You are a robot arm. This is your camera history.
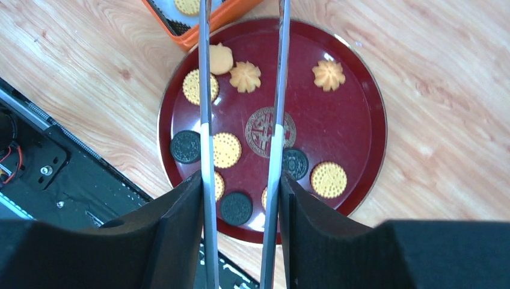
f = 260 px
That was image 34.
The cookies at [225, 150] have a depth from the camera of 14 in.
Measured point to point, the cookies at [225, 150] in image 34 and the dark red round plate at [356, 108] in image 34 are 7 in apart.
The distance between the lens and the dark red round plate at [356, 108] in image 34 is 14 in.
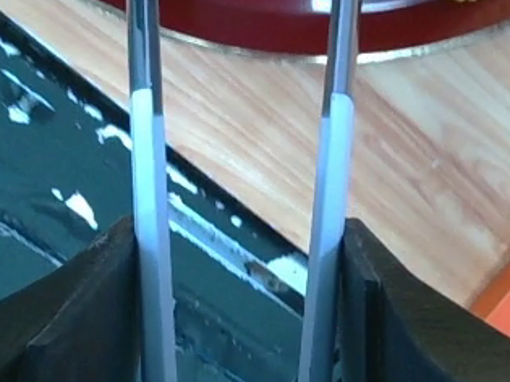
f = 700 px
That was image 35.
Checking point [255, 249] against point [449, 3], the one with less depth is point [449, 3].
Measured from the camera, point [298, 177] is 11 in away.
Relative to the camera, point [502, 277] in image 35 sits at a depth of 12 in.
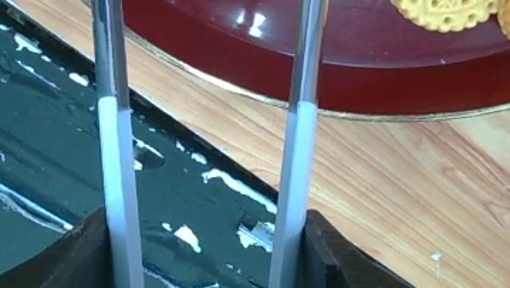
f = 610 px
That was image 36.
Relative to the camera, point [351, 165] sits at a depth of 10 in.
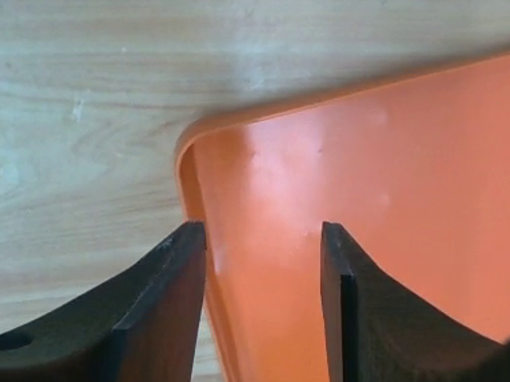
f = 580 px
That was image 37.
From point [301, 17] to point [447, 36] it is 2 in.
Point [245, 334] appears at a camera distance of 10 in.
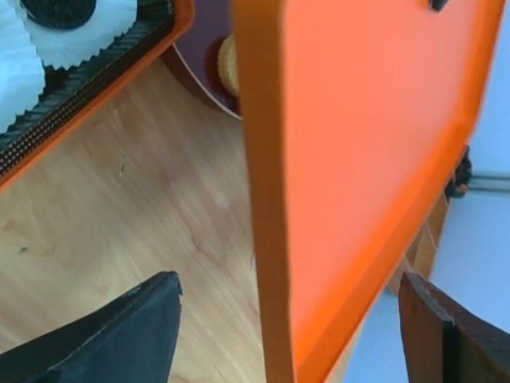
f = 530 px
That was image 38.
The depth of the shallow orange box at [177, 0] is 12 in.
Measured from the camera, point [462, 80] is 16 in away.
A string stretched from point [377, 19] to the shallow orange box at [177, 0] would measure 6 in.
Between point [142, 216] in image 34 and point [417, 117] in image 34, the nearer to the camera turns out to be point [142, 216] in image 34.
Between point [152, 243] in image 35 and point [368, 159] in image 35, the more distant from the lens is point [368, 159] in image 35.
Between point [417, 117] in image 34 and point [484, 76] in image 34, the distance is 4 in.
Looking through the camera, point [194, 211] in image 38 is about 16 in away.
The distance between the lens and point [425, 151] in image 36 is 10 in.
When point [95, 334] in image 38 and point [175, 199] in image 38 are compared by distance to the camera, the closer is point [95, 334] in image 38.
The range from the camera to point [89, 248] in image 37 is 9 in.
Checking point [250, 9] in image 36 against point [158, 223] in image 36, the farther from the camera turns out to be point [158, 223] in image 36.
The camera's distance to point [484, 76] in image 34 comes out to 14 in.
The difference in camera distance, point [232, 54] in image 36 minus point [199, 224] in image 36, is -2 in.
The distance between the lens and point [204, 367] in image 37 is 10 in.
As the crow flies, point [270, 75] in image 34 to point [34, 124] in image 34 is 14 in.
